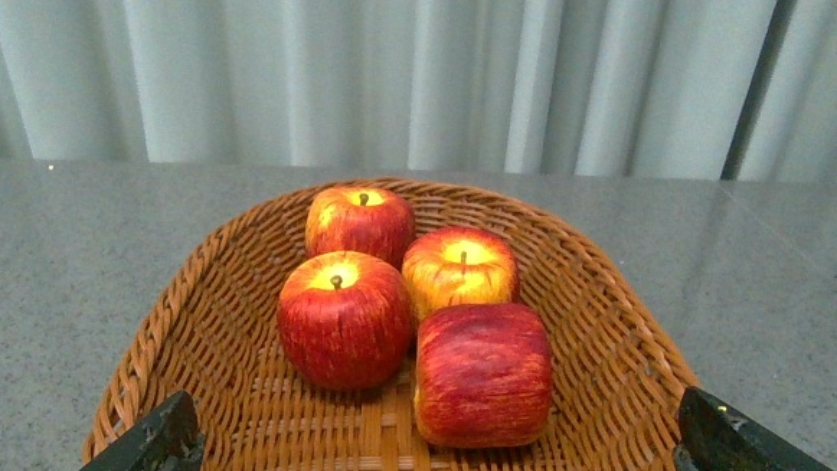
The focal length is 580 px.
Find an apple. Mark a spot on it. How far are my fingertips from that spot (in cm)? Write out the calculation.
Where the fingertips would meet: pixel (425, 397), depth ~ 10.2 cm
Apple: pixel (483, 368), depth ~ 24.5 cm
Ahead = object depth - fingertip depth = 24.5 - 10.2 = 14.3 cm
Right of the fingertips ~ 3.7 cm
Down from the fingertips ~ 1.8 cm
Distance = sqrt(ahead**2 + right**2 + down**2) = sqrt(14.3**2 + 3.7**2 + 1.8**2) = 14.9 cm
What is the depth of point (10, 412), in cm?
31.1
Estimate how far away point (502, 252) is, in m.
0.316
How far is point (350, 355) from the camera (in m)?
0.279
